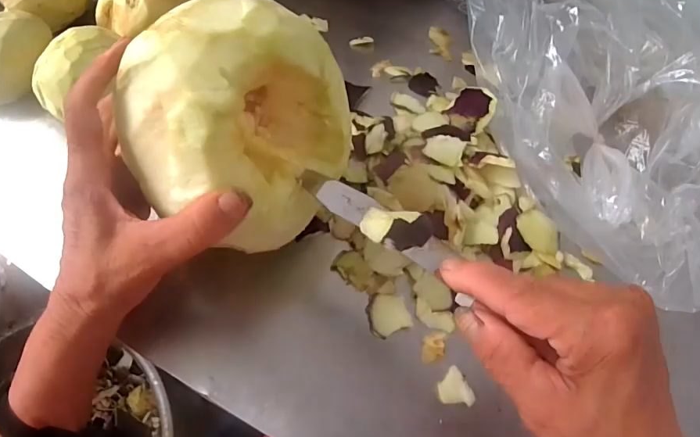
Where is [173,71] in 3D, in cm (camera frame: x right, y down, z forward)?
(-7.6, -6.9, 20.1)

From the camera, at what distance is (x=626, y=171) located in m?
0.300

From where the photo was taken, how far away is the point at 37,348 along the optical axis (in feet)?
0.701

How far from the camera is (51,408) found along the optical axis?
0.212m

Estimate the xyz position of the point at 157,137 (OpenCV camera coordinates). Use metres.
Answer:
(-0.090, -0.041, 0.217)

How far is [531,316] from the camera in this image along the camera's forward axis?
0.582 feet

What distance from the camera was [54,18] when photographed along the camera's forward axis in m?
0.392

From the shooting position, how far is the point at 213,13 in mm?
211

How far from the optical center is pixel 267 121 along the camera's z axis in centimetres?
25.4

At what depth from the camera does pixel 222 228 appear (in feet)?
0.702

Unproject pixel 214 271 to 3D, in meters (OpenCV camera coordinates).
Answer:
(-0.086, 0.033, 0.295)

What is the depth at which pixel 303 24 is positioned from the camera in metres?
0.232
